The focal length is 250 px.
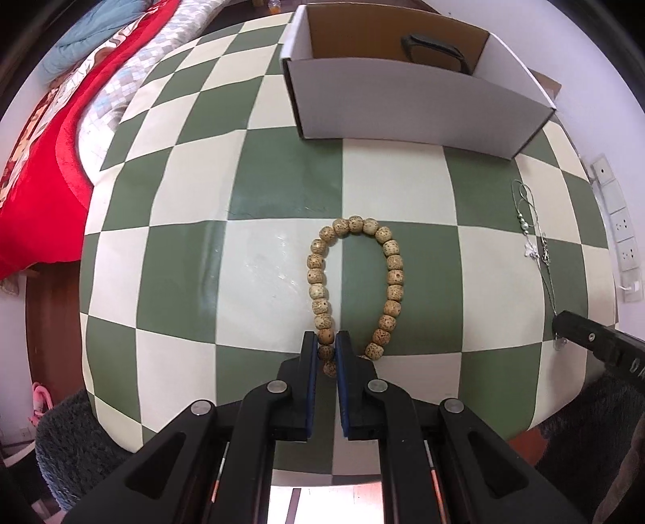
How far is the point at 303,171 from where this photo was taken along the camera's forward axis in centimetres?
15.3

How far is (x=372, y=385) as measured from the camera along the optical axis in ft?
0.246

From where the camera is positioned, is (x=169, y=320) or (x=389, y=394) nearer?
(x=389, y=394)

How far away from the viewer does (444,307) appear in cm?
13.2

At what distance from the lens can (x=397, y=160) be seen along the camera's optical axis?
0.151 m

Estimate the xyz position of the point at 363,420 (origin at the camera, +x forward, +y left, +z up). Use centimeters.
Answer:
(6.5, -1.2, -4.4)

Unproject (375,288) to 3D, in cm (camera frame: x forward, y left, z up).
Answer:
(13.7, -2.9, -0.9)

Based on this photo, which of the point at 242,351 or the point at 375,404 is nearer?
the point at 375,404

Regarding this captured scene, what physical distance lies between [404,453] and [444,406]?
0.024 metres

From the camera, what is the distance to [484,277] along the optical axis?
133 millimetres

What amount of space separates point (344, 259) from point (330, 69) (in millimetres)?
108

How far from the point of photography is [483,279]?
13.3 centimetres

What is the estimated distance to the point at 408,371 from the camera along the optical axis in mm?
127

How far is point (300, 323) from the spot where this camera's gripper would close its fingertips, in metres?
0.016

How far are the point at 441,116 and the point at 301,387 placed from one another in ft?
0.554

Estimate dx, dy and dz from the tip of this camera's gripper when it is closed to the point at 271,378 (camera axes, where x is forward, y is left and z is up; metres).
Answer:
(0.001, 0.030, -0.026)

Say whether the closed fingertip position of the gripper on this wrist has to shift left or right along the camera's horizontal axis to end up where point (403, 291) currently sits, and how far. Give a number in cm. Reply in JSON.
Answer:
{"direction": "right", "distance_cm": 4.5}

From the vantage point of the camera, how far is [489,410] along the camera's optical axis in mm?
117

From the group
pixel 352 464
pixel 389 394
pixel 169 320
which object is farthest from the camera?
pixel 169 320

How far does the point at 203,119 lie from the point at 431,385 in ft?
0.893

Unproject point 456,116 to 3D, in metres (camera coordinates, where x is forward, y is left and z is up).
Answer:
(0.119, -0.085, 0.101)

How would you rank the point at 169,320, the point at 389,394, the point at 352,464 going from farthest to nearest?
the point at 169,320, the point at 352,464, the point at 389,394

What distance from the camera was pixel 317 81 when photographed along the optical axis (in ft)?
0.348

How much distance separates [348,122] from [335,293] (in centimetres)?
11.0

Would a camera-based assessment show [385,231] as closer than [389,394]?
No

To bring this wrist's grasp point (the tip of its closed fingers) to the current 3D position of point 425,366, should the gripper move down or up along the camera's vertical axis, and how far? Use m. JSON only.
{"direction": "down", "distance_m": 0.019}

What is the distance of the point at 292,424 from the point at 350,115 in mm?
163
